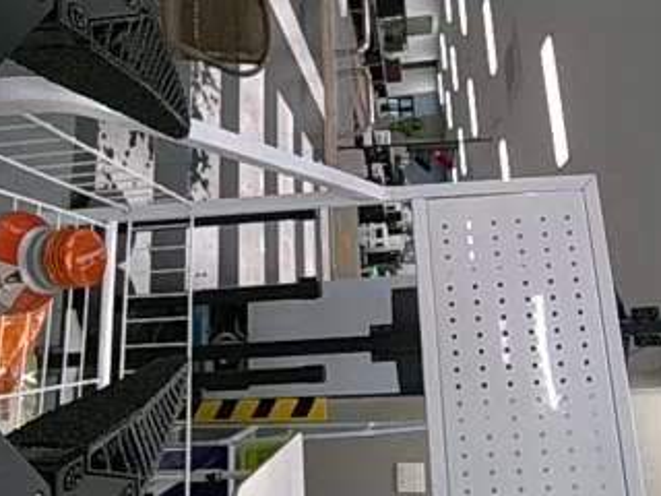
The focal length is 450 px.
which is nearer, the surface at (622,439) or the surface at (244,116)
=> The surface at (622,439).
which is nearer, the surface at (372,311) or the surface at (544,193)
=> The surface at (544,193).
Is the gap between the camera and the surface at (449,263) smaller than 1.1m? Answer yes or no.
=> Yes.
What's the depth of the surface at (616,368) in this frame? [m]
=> Around 0.406m.
